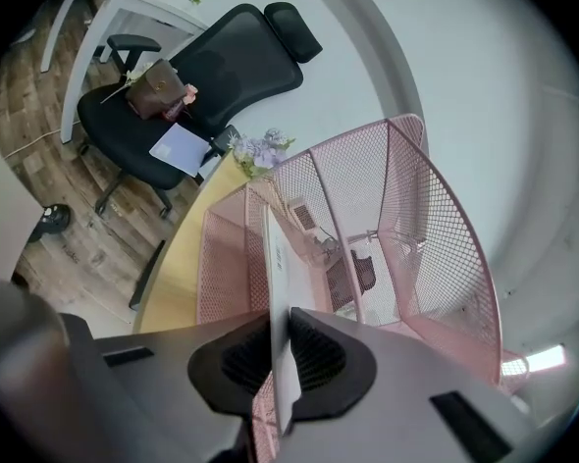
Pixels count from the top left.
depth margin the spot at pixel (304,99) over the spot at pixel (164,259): 518 mm.
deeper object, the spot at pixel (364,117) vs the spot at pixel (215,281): The spot at pixel (364,117).
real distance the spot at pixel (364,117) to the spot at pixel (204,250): 984 mm.
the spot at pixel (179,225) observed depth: 154 mm.
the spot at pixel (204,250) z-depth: 164 mm.
